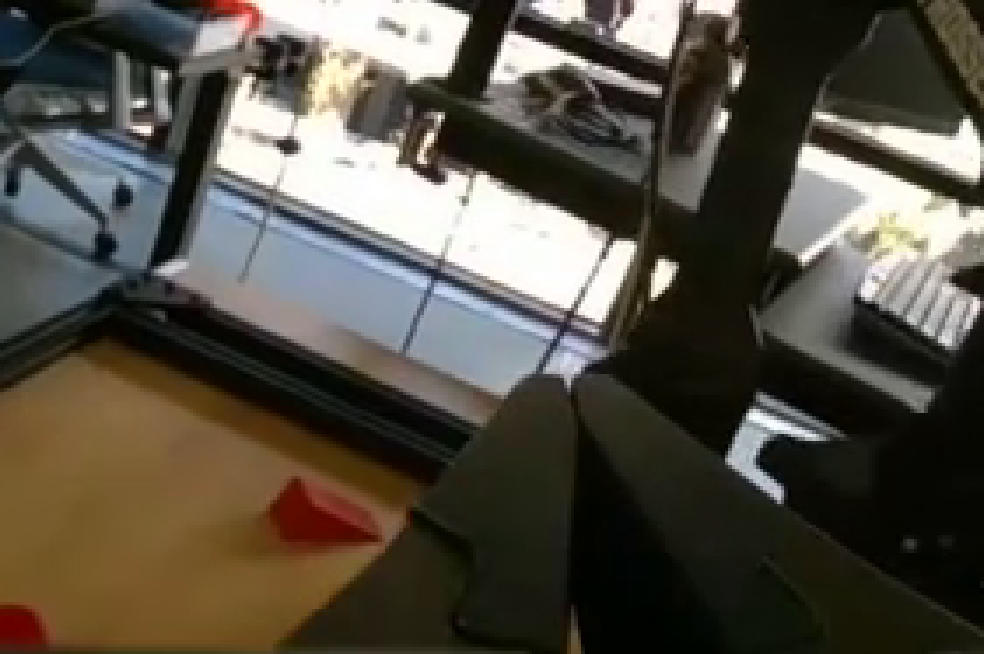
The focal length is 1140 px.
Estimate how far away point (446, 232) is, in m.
3.489
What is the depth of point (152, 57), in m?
2.081
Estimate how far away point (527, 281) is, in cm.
342.1
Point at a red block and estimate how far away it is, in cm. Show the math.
Position in the image: (320, 522)
Opposite edges: (271, 512), (369, 512)
Size in the image = 369 - 271 = 98 px
True size ≈ 5.9 cm
Depth = focal length × true size / size in the image = 1140 × 5.9 / 98 = 68.6 cm
